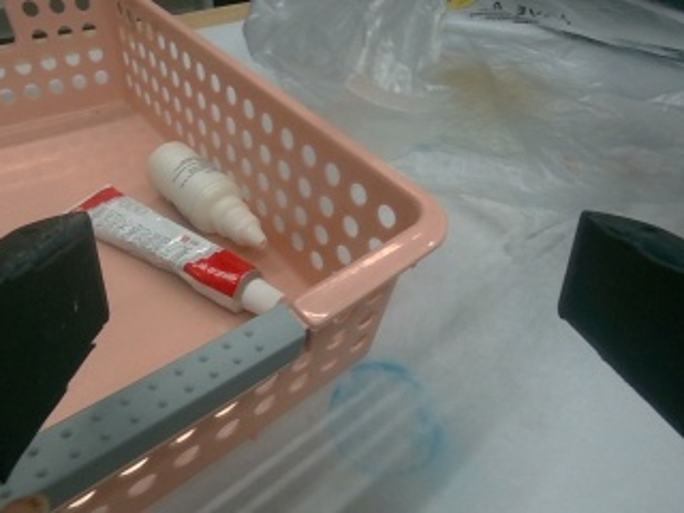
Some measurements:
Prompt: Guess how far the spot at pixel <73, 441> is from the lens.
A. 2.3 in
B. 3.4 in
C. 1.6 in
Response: B.

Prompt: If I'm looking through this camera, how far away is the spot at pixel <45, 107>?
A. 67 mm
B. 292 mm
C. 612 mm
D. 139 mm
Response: B.

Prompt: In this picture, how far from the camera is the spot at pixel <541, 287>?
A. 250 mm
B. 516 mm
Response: A.

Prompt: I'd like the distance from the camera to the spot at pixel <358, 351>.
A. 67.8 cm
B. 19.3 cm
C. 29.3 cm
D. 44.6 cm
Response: B.

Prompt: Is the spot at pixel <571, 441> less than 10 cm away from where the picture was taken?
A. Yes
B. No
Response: B.

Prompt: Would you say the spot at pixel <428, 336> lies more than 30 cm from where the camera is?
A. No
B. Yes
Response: A.

